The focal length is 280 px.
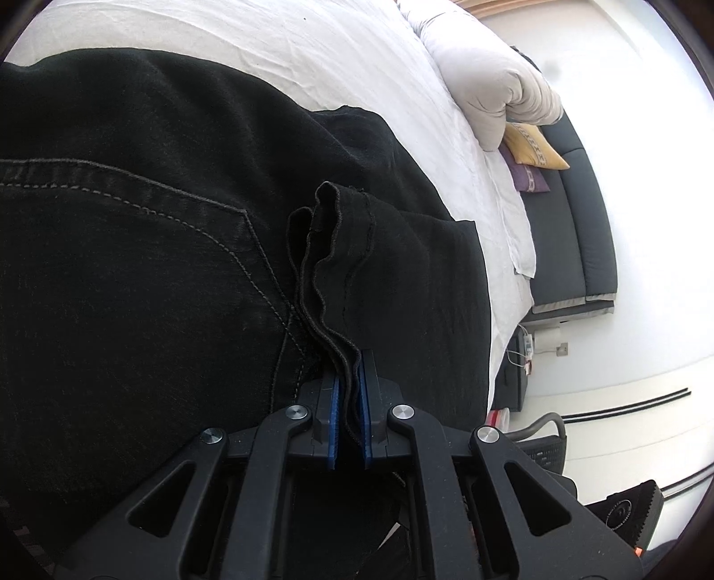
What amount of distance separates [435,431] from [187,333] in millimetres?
94

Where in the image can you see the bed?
(357, 48)

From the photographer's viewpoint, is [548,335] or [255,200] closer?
[255,200]

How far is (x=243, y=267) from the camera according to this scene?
11.5 cm

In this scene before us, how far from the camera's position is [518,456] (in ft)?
0.188

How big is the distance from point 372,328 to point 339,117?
0.161 meters

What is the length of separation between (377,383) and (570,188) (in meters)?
1.807

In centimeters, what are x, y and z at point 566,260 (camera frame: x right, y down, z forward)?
(122.2, -19.6, 126.4)

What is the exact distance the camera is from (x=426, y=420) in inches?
3.16

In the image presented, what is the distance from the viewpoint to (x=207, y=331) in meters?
0.098

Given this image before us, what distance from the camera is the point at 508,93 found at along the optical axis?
72.9cm

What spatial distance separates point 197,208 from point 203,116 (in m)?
0.050

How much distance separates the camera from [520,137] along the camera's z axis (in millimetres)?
1118

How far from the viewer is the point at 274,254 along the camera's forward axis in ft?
0.421

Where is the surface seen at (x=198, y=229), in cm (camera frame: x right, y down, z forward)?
(-6.5, -2.7, 9.9)

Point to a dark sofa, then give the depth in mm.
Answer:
(575, 232), 1215 mm

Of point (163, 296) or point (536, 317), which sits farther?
point (536, 317)

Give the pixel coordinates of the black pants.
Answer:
(178, 249)

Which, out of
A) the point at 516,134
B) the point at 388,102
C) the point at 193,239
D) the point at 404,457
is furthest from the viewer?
the point at 516,134

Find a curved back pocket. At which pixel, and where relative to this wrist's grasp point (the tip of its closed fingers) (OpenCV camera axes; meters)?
(156, 267), offset (-0.075, -0.045, -0.046)

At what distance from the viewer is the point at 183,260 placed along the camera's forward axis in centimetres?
9.4
